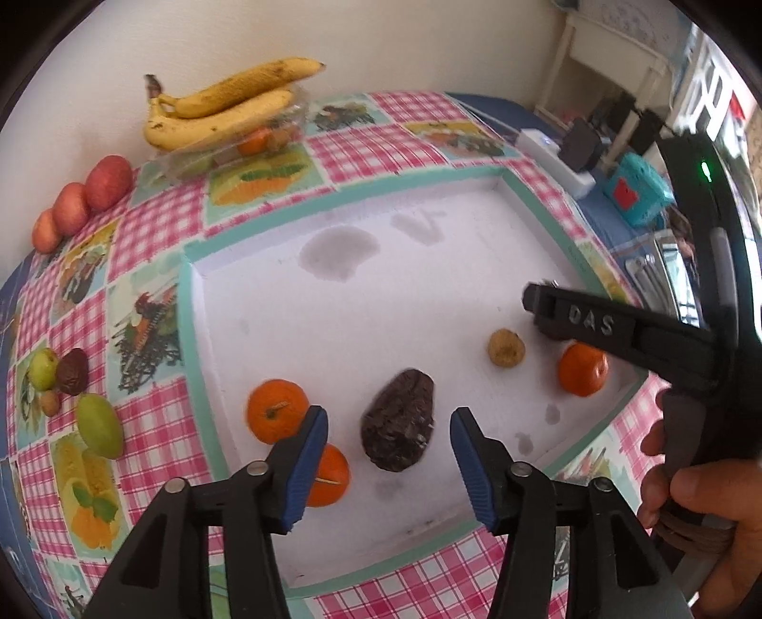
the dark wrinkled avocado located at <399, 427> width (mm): 36
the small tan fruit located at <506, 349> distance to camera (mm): 171
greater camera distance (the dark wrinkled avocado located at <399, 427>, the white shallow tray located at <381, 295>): white shallow tray
